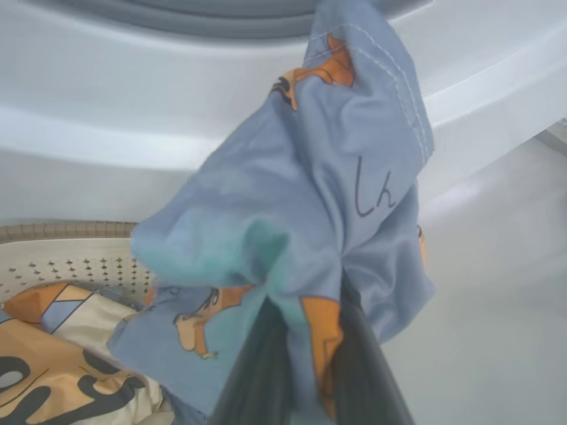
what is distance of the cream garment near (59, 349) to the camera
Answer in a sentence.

Seen from the camera, the cream garment near (59, 349) lies at a depth of 257 mm.

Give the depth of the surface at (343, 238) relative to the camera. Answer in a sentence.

The distance from the camera to the surface at (343, 238) comes out to 87 mm.

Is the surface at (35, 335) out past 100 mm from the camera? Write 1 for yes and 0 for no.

1

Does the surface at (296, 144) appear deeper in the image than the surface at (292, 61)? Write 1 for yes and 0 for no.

0

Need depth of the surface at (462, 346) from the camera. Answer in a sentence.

The distance from the camera to the surface at (462, 346) is 544 mm.

